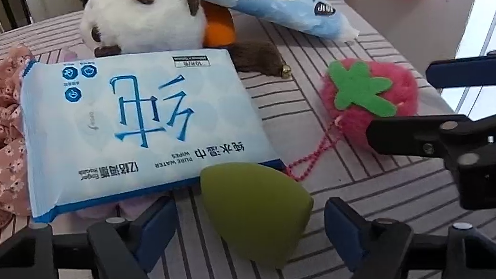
Moving a pointer leftward across the image, is the green teardrop makeup sponge reached after the blue-and-white tissue pack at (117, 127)?
No
Sweeping your eyes across this photo in one direction, from which side, left or right, should you start so that the green teardrop makeup sponge is seen before the blue-and-white tissue pack?
Right
If this photo were printed as a transparency, would the panda plush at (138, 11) appear on the right or left when viewed face-down?
Right
If the panda plush is the target, which direction of camera turn would worsen the aim, right or left?
Right
